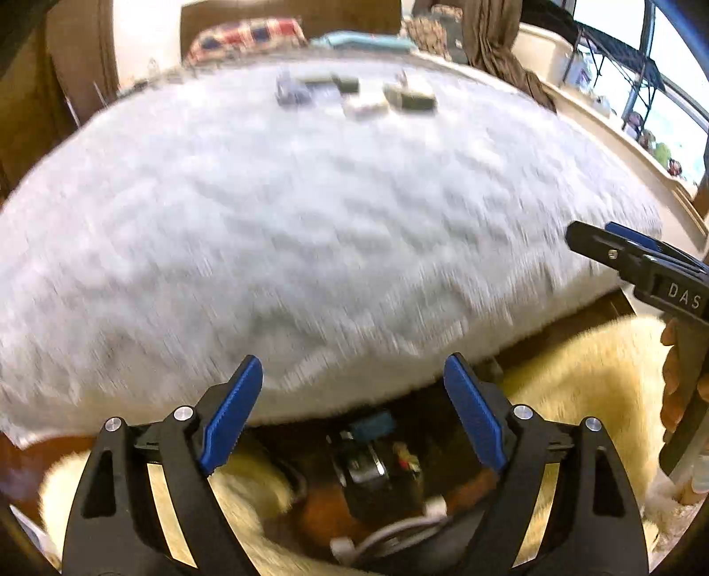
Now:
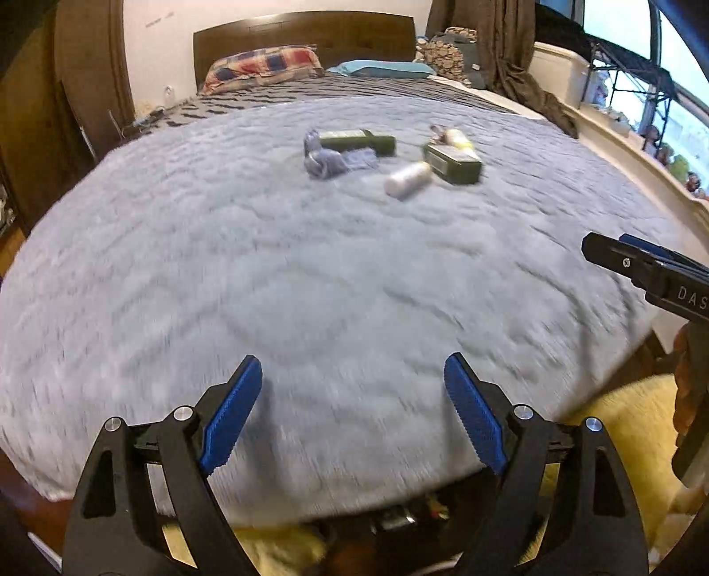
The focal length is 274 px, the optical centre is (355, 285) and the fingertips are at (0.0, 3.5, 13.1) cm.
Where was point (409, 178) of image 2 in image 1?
[366, 106]
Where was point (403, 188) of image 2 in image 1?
[359, 111]
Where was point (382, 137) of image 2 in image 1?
[347, 78]
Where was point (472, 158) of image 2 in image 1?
[425, 95]
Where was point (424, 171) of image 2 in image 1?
[381, 101]
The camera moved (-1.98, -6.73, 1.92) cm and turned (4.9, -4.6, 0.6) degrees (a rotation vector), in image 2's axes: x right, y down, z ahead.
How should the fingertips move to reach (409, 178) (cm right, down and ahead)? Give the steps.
Same point in image 1: (366, 106)
Lens distortion: too large to triangulate
Depth by eye ~ 22.8 cm
Right of the camera ~ 4.8 cm
Down from the camera ~ -9.6 cm
Offset = (right, down, depth) - fingertips = (4.8, -9.6, 22.8) - (0.0, 3.5, 13.1) = (4.8, -13.1, 9.7) cm
Between the fingers? no
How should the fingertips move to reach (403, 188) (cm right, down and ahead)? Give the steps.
Same point in image 1: (359, 111)
Lens distortion: too large to triangulate
Depth by eye ~ 22.6 cm
Right of the camera ~ 4.3 cm
Down from the camera ~ -8.4 cm
Offset = (right, down, depth) - fingertips = (4.3, -8.4, 22.6) - (0.0, 3.5, 13.1) = (4.3, -11.9, 9.5) cm
Between the fingers? no
